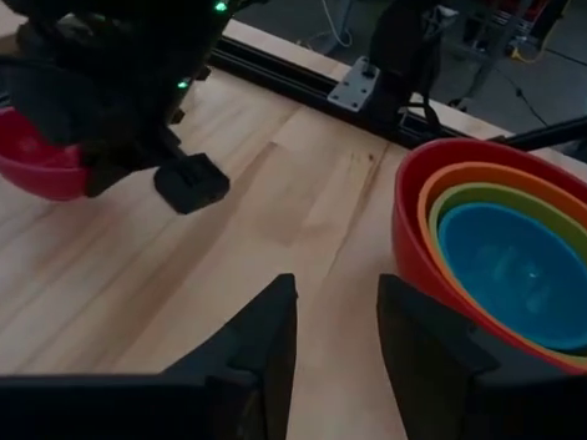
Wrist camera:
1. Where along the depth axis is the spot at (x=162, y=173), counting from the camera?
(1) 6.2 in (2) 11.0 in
(2) 11.0 in
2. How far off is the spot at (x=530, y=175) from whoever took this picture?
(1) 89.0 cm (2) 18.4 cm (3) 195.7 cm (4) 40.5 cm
(4) 40.5 cm
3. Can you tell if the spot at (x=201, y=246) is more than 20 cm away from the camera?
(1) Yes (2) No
(1) Yes
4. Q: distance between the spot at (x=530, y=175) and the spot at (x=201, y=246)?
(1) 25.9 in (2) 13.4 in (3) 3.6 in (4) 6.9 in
(2) 13.4 in
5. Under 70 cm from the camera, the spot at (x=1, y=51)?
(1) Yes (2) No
(1) Yes
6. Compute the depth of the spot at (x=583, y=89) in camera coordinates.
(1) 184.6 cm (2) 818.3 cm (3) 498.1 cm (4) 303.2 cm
(4) 303.2 cm
